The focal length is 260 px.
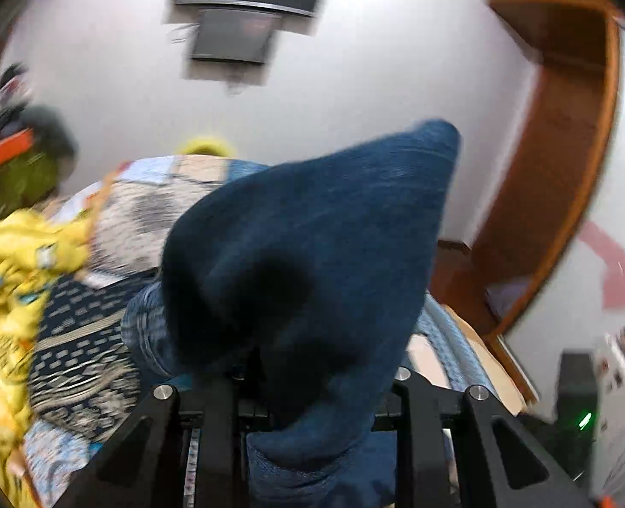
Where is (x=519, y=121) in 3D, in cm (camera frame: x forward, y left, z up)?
(139.2, -161.8, 106.1)

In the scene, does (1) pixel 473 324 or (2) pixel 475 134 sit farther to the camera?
(2) pixel 475 134

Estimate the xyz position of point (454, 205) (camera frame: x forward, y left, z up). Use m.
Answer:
(1.827, -1.112, 0.386)

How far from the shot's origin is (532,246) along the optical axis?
4.530 feet

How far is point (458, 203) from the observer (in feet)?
5.983

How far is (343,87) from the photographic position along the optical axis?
1160 millimetres

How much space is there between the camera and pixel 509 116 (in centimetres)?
141.9

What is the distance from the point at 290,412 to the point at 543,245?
2010 mm

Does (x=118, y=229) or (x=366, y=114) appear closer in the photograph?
(x=118, y=229)

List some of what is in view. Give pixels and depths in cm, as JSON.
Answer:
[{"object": "white wall", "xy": [386, 88], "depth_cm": 120.1}, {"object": "blue garment", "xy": [313, 247], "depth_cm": 5.8}]

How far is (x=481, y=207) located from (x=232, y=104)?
2.013m

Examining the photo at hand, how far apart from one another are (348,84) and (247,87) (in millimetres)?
515

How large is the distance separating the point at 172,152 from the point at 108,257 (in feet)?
3.299

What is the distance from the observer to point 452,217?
1.901 m

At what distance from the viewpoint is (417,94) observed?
1243mm

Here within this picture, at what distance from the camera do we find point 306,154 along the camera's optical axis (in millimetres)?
1354

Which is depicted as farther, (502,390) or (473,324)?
(473,324)

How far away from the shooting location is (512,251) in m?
1.561
